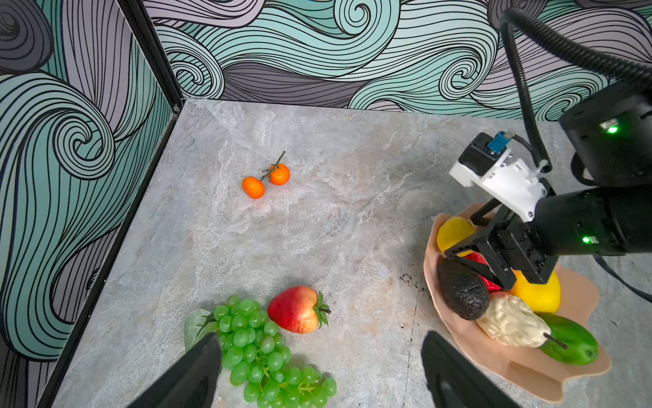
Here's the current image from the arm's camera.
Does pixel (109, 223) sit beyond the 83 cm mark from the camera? No
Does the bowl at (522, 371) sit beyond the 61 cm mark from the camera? No
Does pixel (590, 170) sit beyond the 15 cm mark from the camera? Yes
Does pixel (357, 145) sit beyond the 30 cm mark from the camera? Yes
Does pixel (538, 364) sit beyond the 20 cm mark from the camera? Yes
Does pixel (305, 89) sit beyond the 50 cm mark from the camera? Yes
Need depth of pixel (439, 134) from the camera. Roughly 57.7 cm
